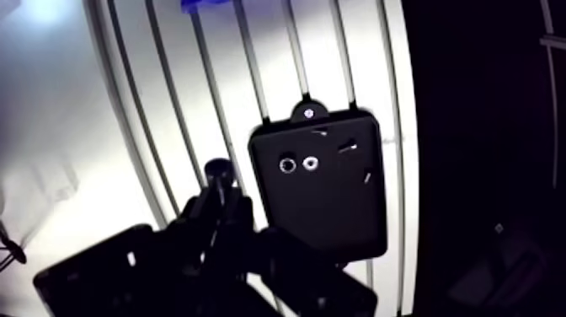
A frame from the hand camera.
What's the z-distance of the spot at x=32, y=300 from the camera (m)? 0.560 metres
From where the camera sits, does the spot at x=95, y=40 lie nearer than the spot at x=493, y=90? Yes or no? yes
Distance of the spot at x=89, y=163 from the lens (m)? 0.391 metres
